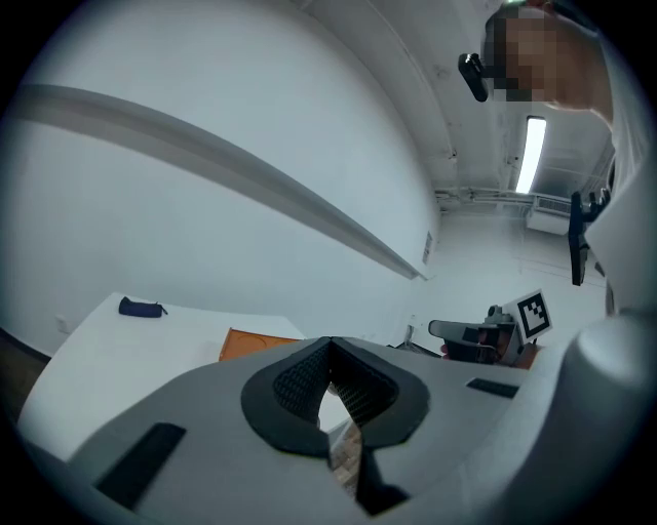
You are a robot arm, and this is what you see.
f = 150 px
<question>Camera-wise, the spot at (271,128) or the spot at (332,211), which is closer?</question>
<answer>spot at (271,128)</answer>
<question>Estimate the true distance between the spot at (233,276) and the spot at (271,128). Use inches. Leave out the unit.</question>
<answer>31.2</answer>
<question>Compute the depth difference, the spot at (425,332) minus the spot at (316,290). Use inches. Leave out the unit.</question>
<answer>55.1</answer>
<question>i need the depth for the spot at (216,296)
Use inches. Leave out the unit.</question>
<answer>28.2</answer>
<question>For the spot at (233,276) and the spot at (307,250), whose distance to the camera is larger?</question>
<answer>spot at (307,250)</answer>
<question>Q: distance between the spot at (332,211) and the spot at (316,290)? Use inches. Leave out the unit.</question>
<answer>23.5</answer>
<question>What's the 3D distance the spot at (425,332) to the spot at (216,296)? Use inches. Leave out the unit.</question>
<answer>130.7</answer>
